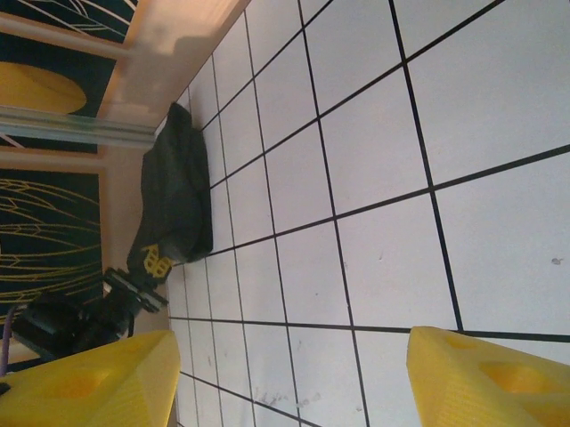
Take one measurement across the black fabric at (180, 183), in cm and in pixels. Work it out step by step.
Actual size ≈ 23.2 cm
Endpoints: (169, 257), (191, 117)
Size in pixels = √((191 - 169)² + (257 - 117)²) = 142 px
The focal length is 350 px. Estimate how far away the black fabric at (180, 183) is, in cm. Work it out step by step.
Depth = focal length · actual size / size in pixels = 350 · 23.2 / 142 = 57.2 cm
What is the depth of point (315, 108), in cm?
34.7
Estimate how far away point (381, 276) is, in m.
0.285
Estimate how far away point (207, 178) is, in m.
0.545
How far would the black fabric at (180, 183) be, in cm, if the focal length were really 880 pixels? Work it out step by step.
Depth = focal length · actual size / size in pixels = 880 · 23.2 / 142 = 143.8 cm
